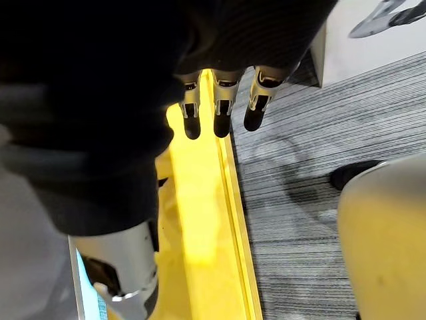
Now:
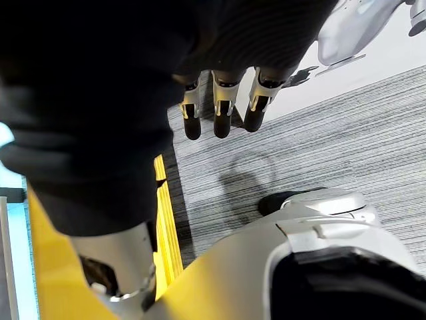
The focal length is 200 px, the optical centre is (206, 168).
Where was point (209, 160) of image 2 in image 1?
[270, 126]
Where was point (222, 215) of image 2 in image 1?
[284, 187]
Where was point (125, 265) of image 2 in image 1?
on the gripper
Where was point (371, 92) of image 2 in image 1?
out of view
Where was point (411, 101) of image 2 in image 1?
out of view
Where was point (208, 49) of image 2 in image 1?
on the gripper
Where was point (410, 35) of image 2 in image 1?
out of view
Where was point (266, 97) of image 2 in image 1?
on the gripper
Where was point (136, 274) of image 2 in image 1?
on the gripper
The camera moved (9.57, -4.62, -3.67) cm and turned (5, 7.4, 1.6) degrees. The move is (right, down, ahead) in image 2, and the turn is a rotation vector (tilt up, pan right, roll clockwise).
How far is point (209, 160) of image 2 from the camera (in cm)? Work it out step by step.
Match in image 1: (270, 126)
Lens distortion: small
With the camera's turn undone = (270, 126) rotated by (-5, -7.4, -1.6) degrees = (241, 144)
Disparity in x = 241 − 209 = 32 px
Pixels from centre = 241 − 206 = 35 px
Depth = (focal length × move right − pixels from centre × move ahead) ÷ disparity = (200 × 9.57 − 35 × (-3.67)) ÷ 32 = (1914 − (-128.45)) ÷ 32 = 2042.45 ÷ 32 = 63.8 cm
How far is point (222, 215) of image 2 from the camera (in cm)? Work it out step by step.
Match in image 1: (284, 187)
Lens distortion: small
With the camera's turn undone = (284, 187) rotated by (-5, -7.4, -1.6) degrees = (257, 202)
Disparity in x = 257 − 222 = 35 px
Pixels from centre = 257 − 206 = 51 px
Depth = (focal length × move right − pixels from centre × move ahead) ÷ disparity = (200 × 9.57 − 51 × (-3.67)) ÷ 35 = (1914 − (-187.17)) ÷ 35 = 2101.17 ÷ 35 = 60.0 cm
